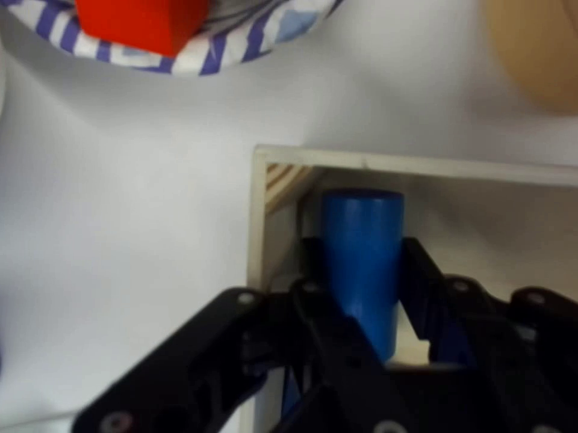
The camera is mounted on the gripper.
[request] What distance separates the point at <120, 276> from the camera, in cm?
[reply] 18.9
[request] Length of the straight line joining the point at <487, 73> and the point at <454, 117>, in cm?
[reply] 2.2
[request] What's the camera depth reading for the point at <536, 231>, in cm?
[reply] 18.9
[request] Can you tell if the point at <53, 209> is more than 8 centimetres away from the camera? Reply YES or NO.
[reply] YES.
